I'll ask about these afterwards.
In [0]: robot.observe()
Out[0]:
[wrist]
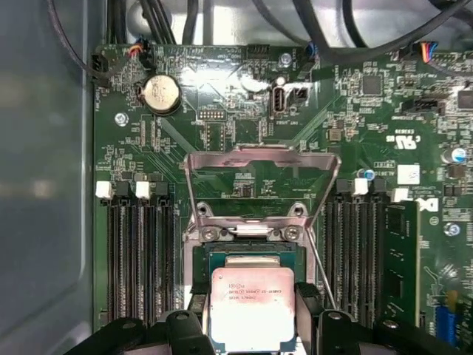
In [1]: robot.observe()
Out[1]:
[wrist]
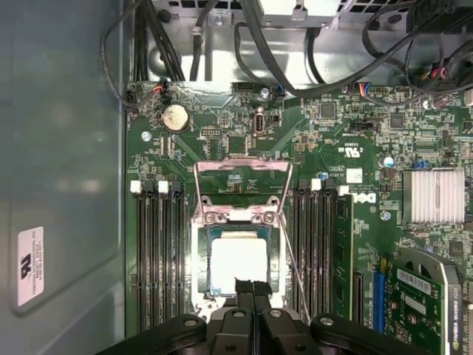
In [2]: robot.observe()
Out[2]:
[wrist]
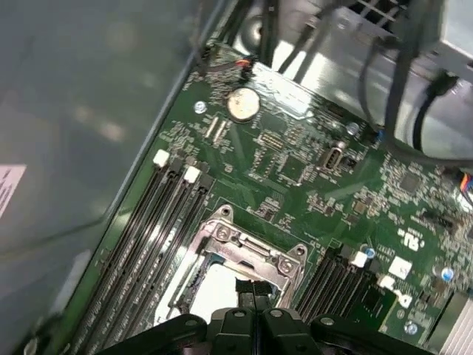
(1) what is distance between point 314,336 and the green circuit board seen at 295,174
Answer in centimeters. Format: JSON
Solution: {"result_cm": 10.9}
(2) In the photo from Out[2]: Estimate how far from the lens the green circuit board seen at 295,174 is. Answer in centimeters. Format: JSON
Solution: {"result_cm": 19.6}
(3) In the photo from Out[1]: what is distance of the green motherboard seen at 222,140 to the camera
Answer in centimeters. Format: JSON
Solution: {"result_cm": 23.9}
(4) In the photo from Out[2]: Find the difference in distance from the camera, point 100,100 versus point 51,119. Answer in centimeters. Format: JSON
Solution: {"result_cm": 2.2}
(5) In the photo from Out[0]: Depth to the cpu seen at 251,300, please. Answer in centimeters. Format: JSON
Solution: {"result_cm": 14.9}
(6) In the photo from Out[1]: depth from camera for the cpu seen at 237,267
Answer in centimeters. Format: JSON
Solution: {"result_cm": 23.1}
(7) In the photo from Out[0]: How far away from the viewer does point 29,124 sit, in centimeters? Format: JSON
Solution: {"result_cm": 11.7}
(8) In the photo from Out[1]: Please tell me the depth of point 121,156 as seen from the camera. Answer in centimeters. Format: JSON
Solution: {"result_cm": 23.1}
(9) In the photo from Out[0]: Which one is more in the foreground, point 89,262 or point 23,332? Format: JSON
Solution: {"result": "point 23,332"}
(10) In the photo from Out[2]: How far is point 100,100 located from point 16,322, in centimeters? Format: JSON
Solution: {"result_cm": 12.1}
